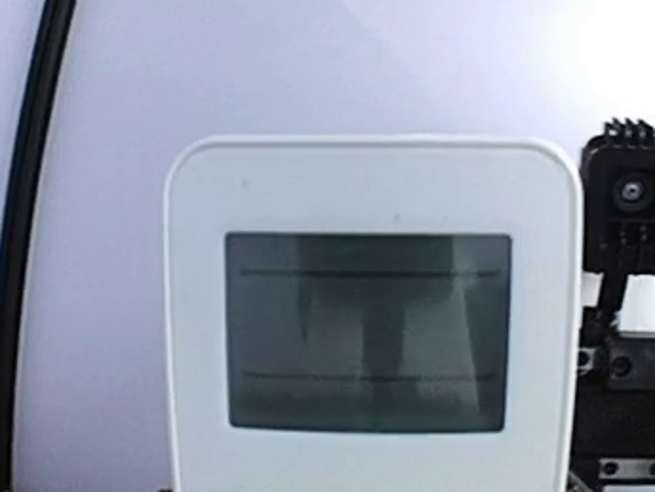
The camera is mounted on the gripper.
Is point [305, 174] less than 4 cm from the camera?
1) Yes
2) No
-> 2) No
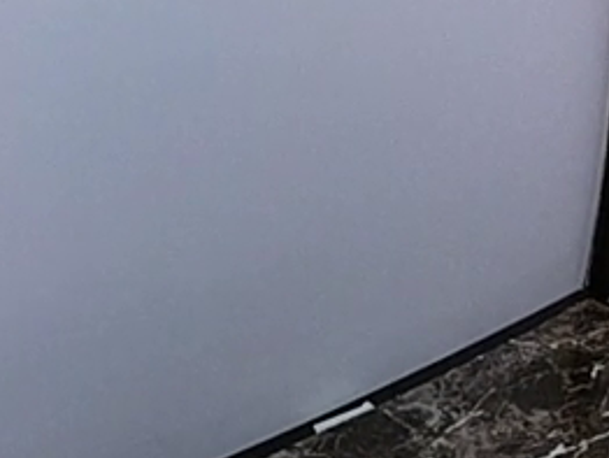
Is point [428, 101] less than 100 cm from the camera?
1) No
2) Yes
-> 2) Yes
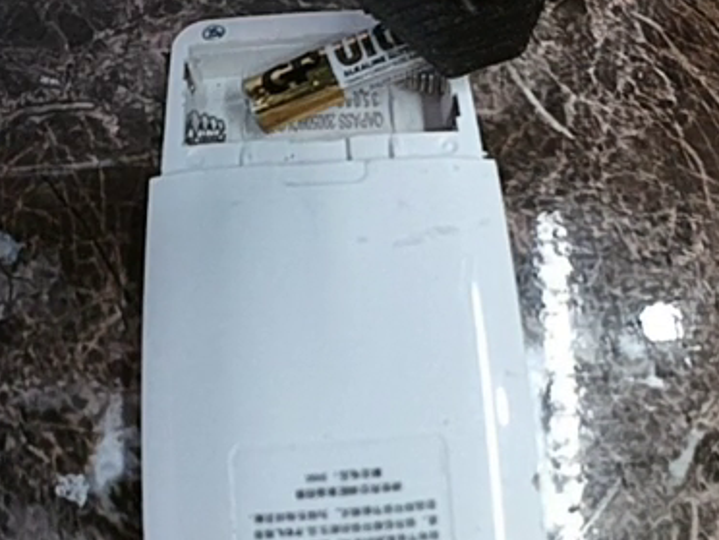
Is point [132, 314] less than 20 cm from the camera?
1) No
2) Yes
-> 2) Yes
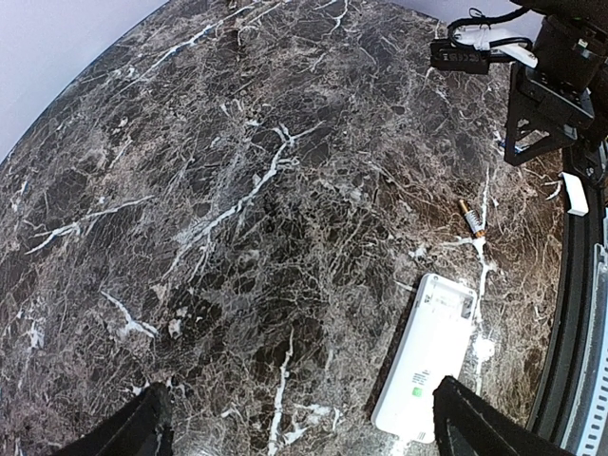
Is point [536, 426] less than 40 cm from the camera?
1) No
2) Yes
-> 2) Yes
